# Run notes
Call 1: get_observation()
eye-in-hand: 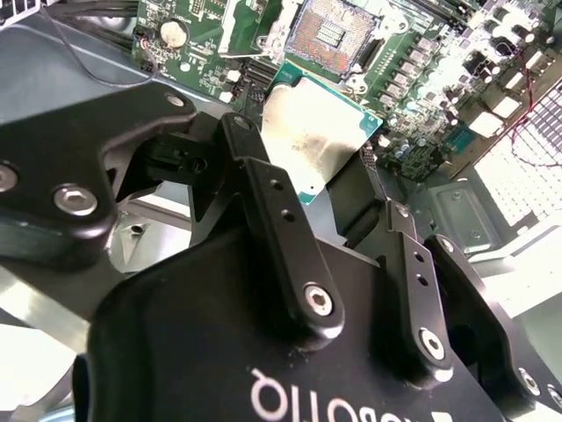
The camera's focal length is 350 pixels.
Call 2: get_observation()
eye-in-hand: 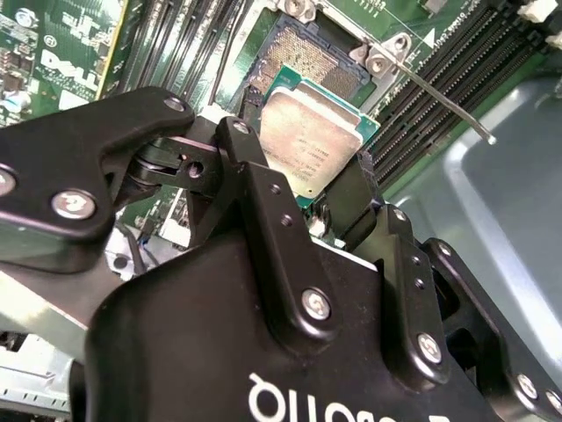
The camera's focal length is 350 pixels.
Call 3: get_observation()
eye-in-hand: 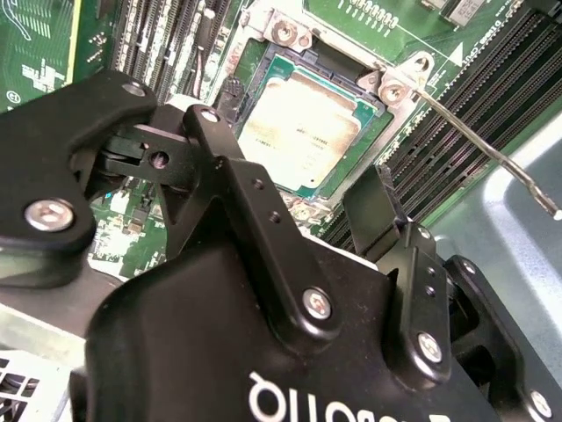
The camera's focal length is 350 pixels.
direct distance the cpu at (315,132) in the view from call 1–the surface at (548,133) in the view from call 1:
220 mm.
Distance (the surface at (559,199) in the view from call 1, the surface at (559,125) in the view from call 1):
61 mm.
